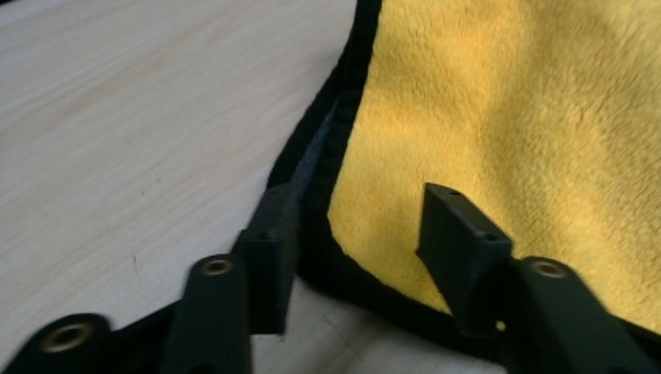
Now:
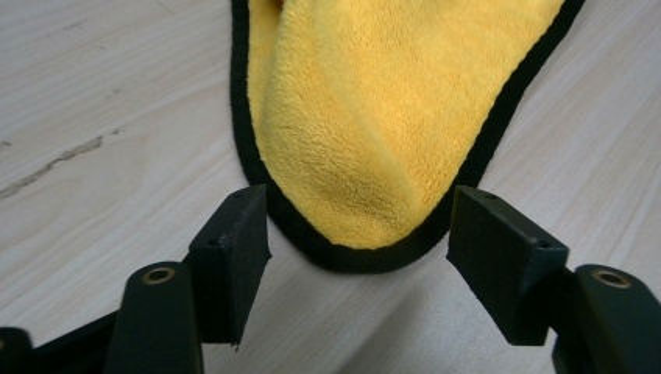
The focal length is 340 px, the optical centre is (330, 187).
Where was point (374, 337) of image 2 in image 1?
out of view
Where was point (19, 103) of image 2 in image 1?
out of view
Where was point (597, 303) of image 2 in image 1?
on the gripper
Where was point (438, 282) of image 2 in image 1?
out of view
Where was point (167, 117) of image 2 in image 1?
out of view
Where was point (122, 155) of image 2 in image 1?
out of view
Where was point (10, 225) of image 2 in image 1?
out of view
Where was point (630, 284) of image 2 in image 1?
on the gripper
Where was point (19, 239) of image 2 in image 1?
out of view
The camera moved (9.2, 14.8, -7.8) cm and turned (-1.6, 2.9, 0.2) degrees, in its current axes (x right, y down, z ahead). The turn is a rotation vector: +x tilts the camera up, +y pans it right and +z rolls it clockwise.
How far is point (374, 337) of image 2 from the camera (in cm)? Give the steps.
In image 1: out of view, so can't triangulate
Depth by eye ≈ 11.5 cm
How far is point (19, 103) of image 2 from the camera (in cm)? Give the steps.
In image 1: out of view, so can't triangulate
Depth by eye ≈ 15.5 cm
